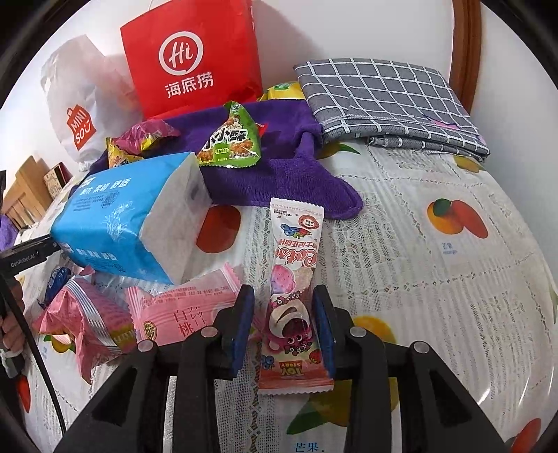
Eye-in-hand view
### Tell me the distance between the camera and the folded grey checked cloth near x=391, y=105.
Roughly 26.2 cm.

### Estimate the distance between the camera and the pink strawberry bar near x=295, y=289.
Roughly 10.8 cm.

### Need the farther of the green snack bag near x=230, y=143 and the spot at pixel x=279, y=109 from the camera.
The spot at pixel x=279, y=109.

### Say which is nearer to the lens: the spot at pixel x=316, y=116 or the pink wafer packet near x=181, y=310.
The pink wafer packet near x=181, y=310.

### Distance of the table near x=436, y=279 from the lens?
Roughly 12.0 cm.

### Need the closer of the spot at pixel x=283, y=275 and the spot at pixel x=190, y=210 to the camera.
The spot at pixel x=283, y=275.

